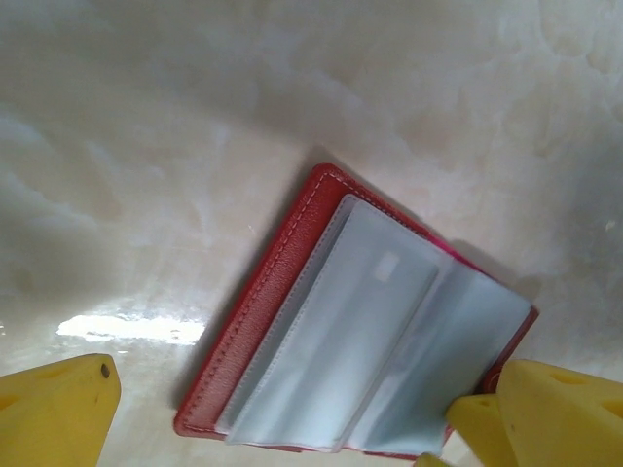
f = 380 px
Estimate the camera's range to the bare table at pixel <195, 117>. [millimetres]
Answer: 107
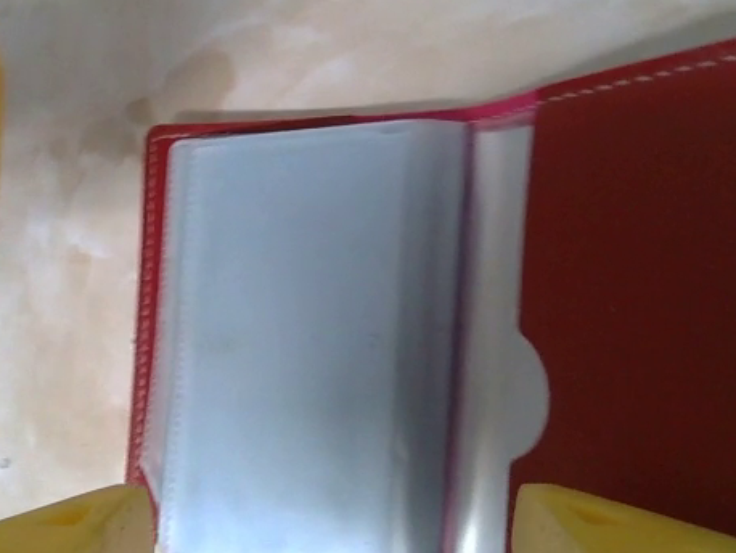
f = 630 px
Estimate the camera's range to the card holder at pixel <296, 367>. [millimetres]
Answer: 128
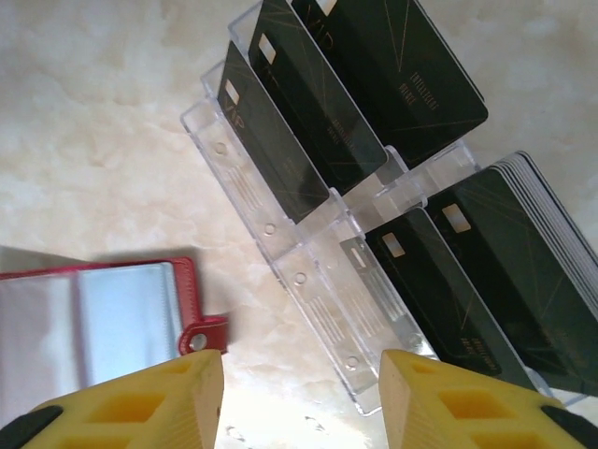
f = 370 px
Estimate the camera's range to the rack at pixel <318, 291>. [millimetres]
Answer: 233
